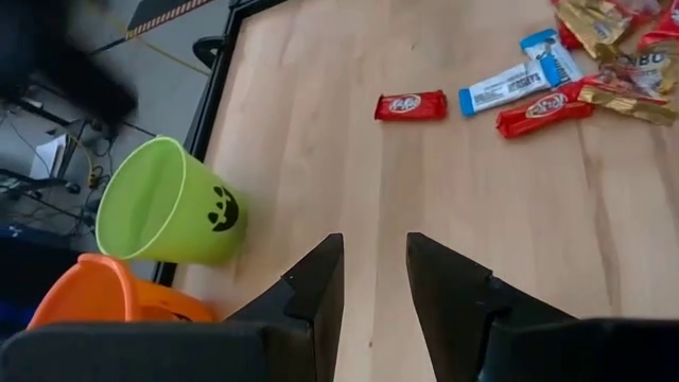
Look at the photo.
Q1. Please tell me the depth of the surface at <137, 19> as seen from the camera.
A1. 126.7 in

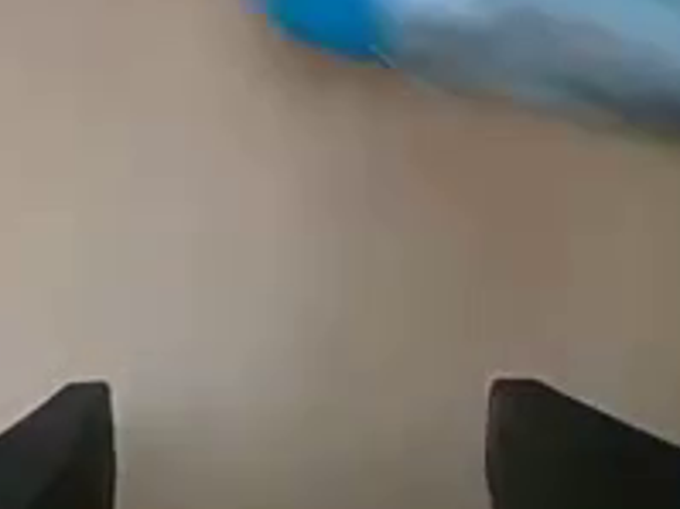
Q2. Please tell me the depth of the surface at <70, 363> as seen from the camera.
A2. 4.8 in

